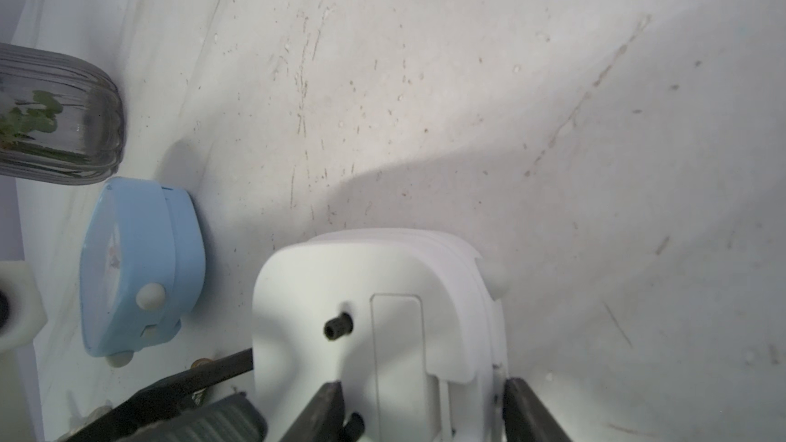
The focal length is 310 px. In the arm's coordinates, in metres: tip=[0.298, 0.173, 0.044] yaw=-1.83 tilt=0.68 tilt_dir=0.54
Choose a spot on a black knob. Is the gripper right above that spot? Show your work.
Black knob: at (337, 327)
Going straight down, the gripper lands at: (422, 396)
Error right in the picture ~ -0.018 m
Error up in the picture ~ 0.022 m
Picture right, in the arm's axes = (cos(yaw), sin(yaw)) = (cos(-1.83), sin(-1.83)) = (-0.256, -0.967)
Picture up, in the arm's axes = (-sin(yaw), cos(yaw)) = (0.967, -0.256)
Move = error right * picture right + error up * picture up = -0.018 * (-0.256, -0.967) + 0.022 * (0.967, -0.256) = (0.026, 0.012) m
New position = tip + move = (0.298, 0.173) + (0.026, 0.012) = (0.324, 0.185) m
Distance to move = sqrt(0.026**2 + 0.012**2) = 0.029 m
Lined up (within 0.02 m)? 0.029 >= 0.02, so no
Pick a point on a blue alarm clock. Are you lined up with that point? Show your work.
Blue alarm clock: at (140, 268)
Going straight down, the gripper lands at: (422, 396)
Error right in the picture ~ -0.168 m
Error up in the picture ~ 0.026 m
Picture right, in the arm's axes = (cos(yaw), sin(yaw)) = (cos(-1.83), sin(-1.83)) = (-0.256, -0.967)
Picture up, in the arm's axes = (-sin(yaw), cos(yaw)) = (0.967, -0.256)
Move = error right * picture right + error up * picture up = -0.168 * (-0.256, -0.967) + 0.026 * (0.967, -0.256) = (0.068, 0.156) m
New position = tip + move = (0.298, 0.173) + (0.068, 0.156) = (0.366, 0.329) m
Distance to move = sqrt(0.068**2 + 0.156**2) = 0.170 m
Lined up (within 0.02 m)? 0.170 >= 0.02, so no
